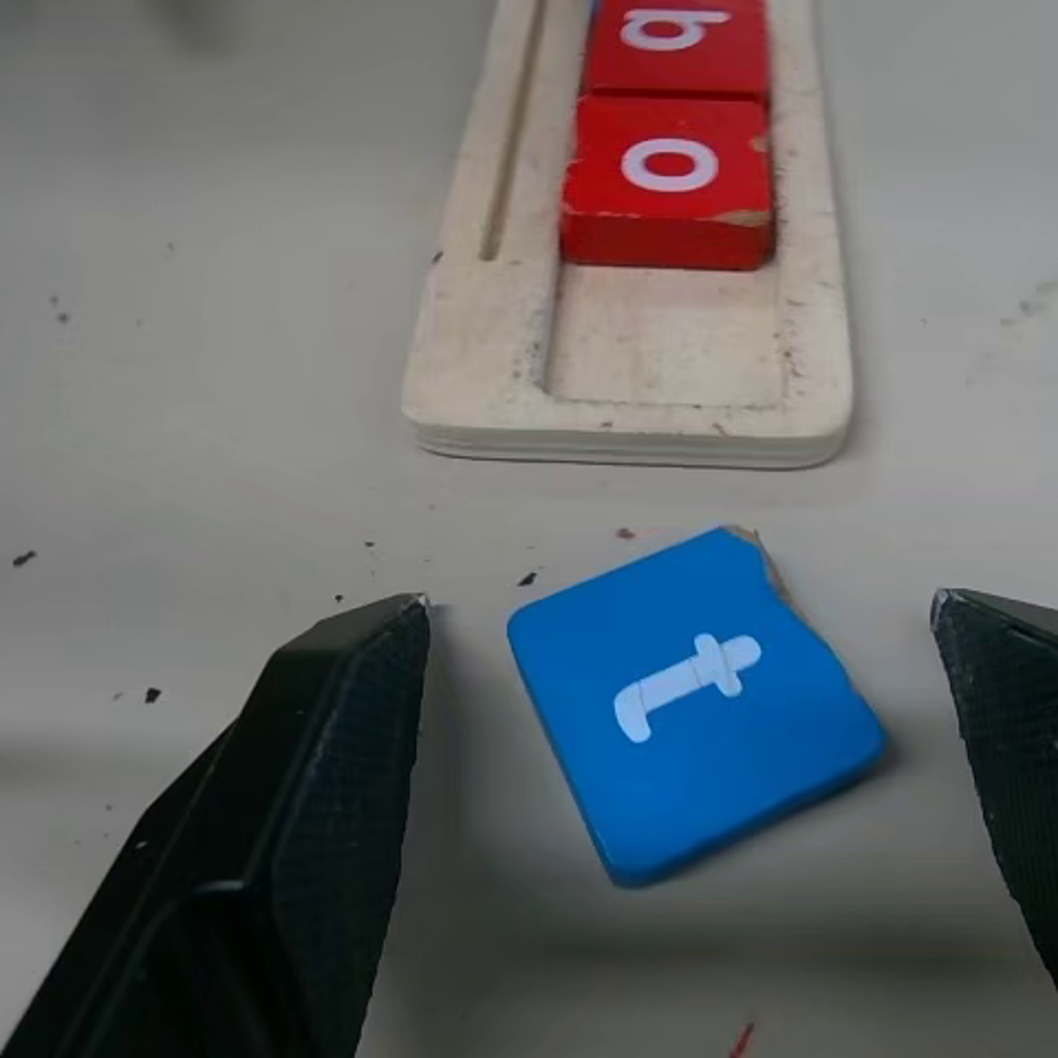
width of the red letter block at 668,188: 31 millimetres.
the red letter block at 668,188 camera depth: 130 millimetres.
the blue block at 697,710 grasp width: 31 millimetres.
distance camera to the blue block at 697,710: 91 millimetres.
